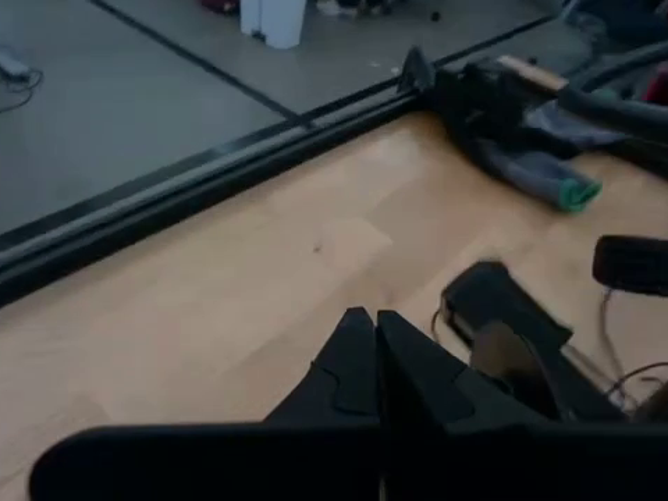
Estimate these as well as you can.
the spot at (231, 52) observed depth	2.5 m.
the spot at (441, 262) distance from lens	0.4 m.
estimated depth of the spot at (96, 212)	1.4 m.
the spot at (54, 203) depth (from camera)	1.4 m.
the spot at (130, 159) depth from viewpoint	1.7 m.
